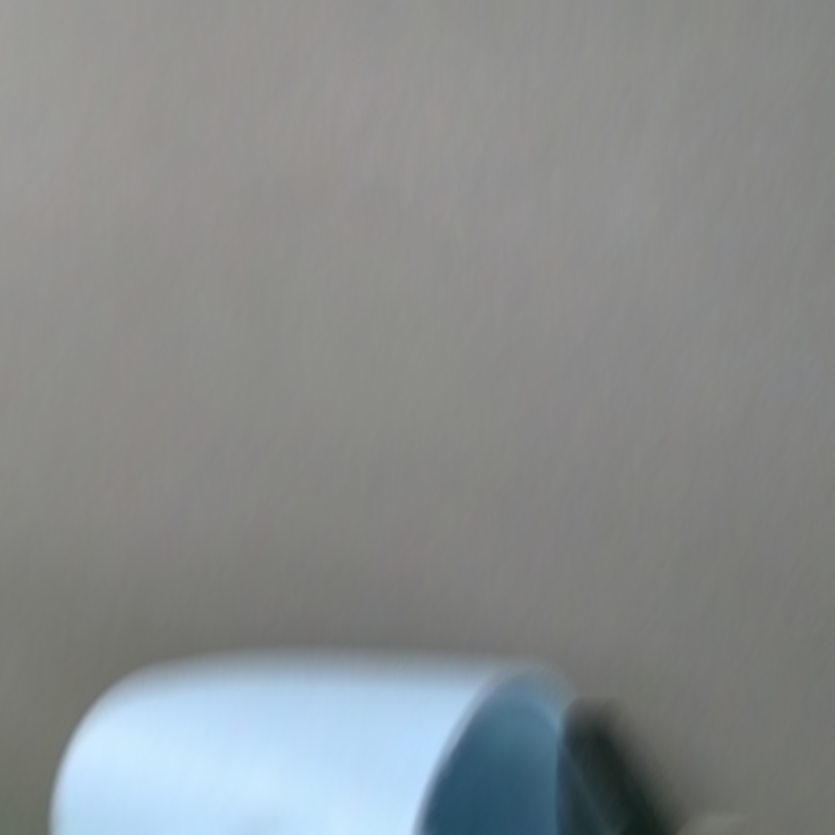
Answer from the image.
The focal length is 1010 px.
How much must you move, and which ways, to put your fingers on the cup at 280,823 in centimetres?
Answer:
0.0 to the right, 1.4 down and 1.3 forward
